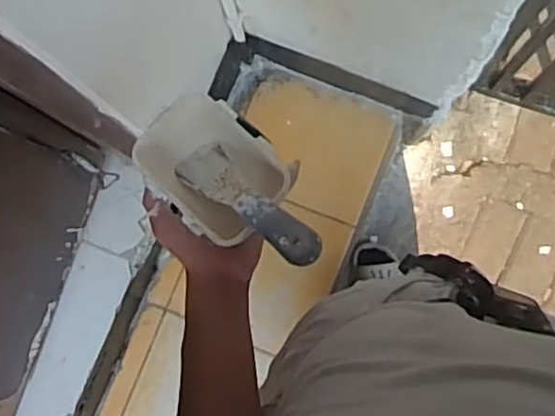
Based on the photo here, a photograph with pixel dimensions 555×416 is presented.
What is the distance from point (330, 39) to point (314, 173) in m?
0.31

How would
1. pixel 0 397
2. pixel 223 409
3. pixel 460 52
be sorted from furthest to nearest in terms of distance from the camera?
1. pixel 0 397
2. pixel 460 52
3. pixel 223 409

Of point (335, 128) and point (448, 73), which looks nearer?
point (448, 73)

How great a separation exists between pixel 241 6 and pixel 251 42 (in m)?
0.20

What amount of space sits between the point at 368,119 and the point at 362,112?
22 millimetres

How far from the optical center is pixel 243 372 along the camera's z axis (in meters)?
0.60

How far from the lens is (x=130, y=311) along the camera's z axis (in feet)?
4.13

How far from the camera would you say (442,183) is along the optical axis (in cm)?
153.9

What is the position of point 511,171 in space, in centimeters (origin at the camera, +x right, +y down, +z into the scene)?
(54.2, -8.4, 155.2)

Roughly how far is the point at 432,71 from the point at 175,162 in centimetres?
54.9

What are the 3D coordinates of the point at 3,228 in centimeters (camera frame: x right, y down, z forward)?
(-37.2, 2.8, 88.5)

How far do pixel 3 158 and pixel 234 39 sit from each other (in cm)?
53.9

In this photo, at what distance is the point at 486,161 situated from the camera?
1558 millimetres

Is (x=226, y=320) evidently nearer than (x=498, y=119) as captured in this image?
Yes

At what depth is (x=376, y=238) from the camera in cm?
153.8

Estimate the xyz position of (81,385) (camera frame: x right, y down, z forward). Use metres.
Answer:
(-0.350, 0.317, 1.172)

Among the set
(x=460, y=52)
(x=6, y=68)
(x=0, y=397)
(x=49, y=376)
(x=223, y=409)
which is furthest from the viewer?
(x=49, y=376)

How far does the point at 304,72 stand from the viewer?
1370mm

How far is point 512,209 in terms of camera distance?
5.035 ft

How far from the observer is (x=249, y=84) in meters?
1.35

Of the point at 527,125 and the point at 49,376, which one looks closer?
the point at 49,376

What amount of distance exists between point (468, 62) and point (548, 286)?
740 millimetres

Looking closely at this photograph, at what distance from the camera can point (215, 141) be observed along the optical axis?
632mm
